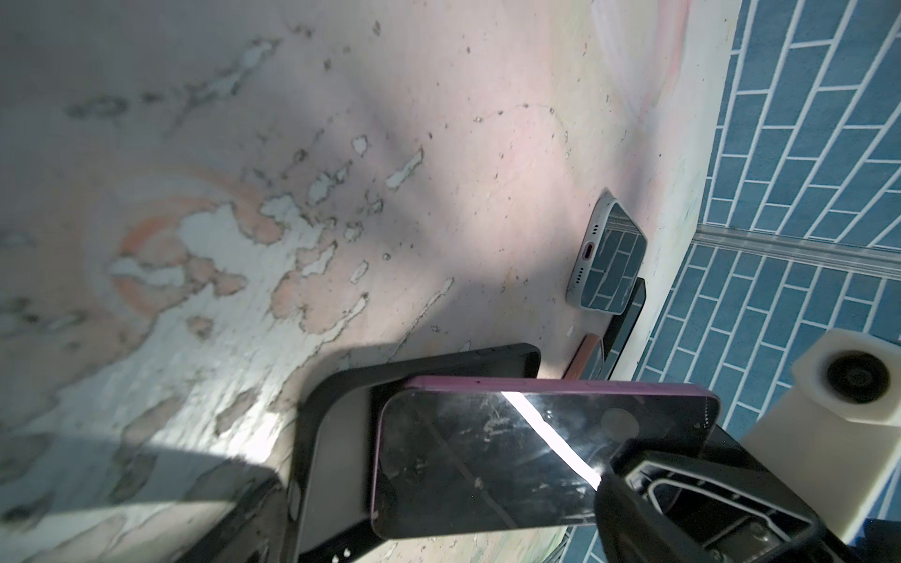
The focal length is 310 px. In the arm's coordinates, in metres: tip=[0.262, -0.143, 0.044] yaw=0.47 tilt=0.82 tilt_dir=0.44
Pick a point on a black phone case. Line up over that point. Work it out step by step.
Black phone case: at (336, 429)
Where the gripper would land: (369, 429)
Error right in the picture ≈ -0.011 m
Error up in the picture ≈ 0.007 m
Picture right, in the arm's axes = (cos(yaw), sin(yaw)) = (cos(0.47), sin(0.47)) = (0.892, 0.453)
Picture up, in the arm's axes = (-sin(yaw), cos(yaw)) = (-0.453, 0.892)
Move = error right · picture right + error up · picture up = -0.011 · (0.892, 0.453) + 0.007 · (-0.453, 0.892) = (-0.013, 0.001) m
Goal = tip + move = (0.262, -0.143) + (-0.013, 0.001) = (0.249, -0.142) m
Distance to move = √((-0.013)² + 0.001²) = 0.013 m
Lined up before moving (within 0.02 m)? 0.013 < 0.02, so yes
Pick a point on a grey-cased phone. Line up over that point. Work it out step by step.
Grey-cased phone: at (609, 258)
Where the gripper would land: (369, 429)
Error right in the picture ≈ 0.210 m
Error up in the picture ≈ 0.009 m
Picture right, in the arm's axes = (cos(yaw), sin(yaw)) = (cos(0.47), sin(0.47)) = (0.892, 0.453)
Picture up, in the arm's axes = (-sin(yaw), cos(yaw)) = (-0.453, 0.892)
Move = error right · picture right + error up · picture up = 0.210 · (0.892, 0.453) + 0.009 · (-0.453, 0.892) = (0.183, 0.103) m
Goal = tip + move = (0.262, -0.143) + (0.183, 0.103) = (0.445, -0.040) m
Distance to move = √(0.183² + 0.103²) = 0.210 m
Lined up before moving (within 0.02 m)? 0.210 ≥ 0.02, so no
